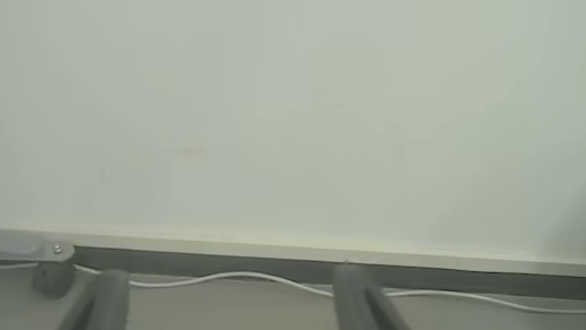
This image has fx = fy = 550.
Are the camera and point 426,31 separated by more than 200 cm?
no
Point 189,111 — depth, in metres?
0.748 m
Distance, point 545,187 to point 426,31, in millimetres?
305 mm
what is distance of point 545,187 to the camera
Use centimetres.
82.7 cm
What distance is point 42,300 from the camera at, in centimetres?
78.6 cm
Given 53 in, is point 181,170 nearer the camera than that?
yes
